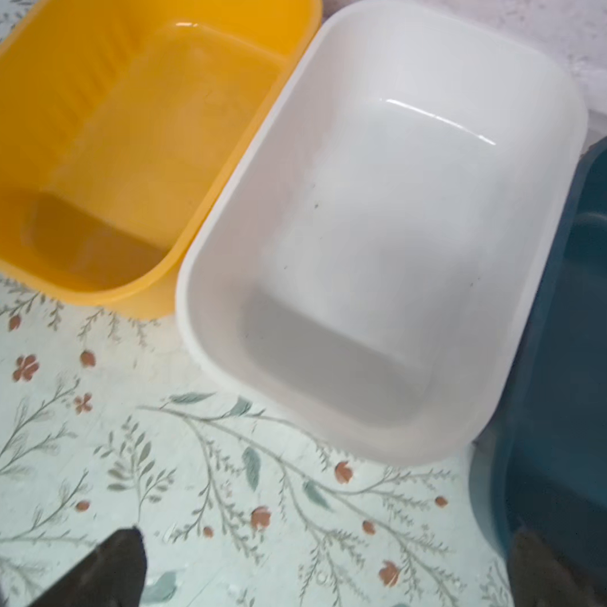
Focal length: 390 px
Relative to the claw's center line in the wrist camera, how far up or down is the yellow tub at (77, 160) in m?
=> Up: 0.07 m
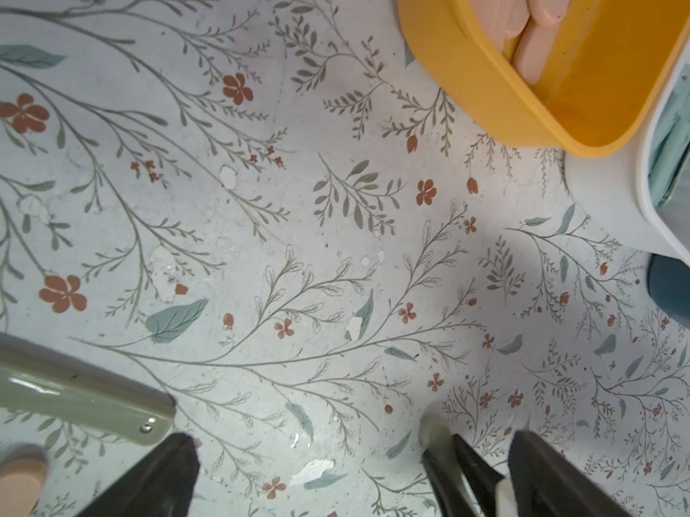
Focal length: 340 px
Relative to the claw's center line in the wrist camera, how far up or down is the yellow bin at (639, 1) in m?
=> Up: 0.13 m
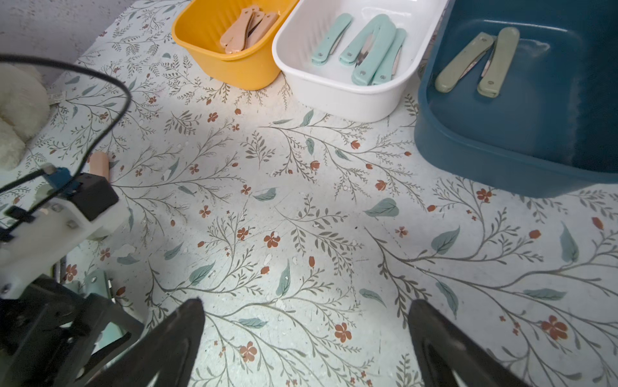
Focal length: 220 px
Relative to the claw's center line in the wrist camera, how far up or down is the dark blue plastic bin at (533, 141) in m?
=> Up: 0.03 m
